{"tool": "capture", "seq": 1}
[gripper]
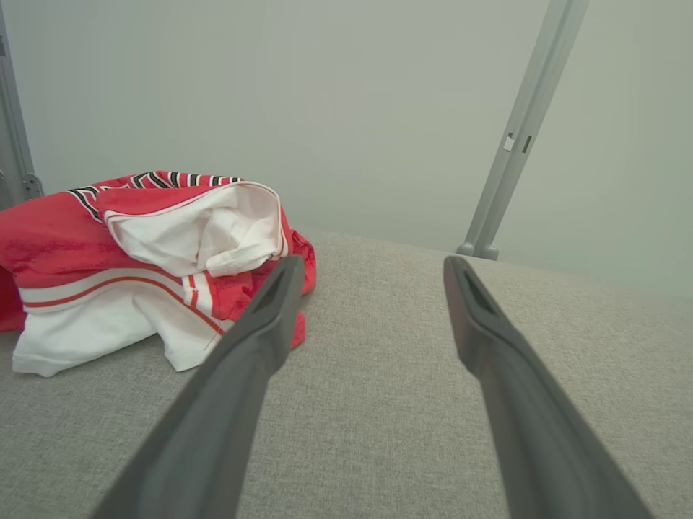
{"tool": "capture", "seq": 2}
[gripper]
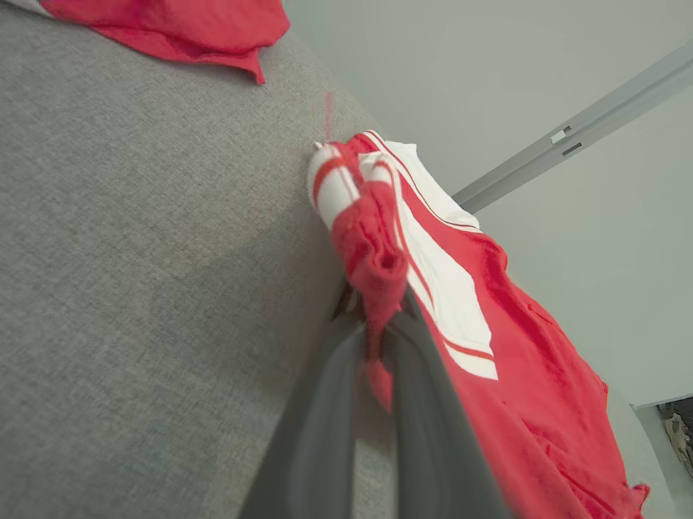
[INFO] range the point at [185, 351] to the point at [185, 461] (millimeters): 34
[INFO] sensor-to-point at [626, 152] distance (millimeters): 563
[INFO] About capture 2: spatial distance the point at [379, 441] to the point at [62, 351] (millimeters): 128
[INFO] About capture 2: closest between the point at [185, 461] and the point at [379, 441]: point at [185, 461]
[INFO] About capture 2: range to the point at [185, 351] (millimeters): 124
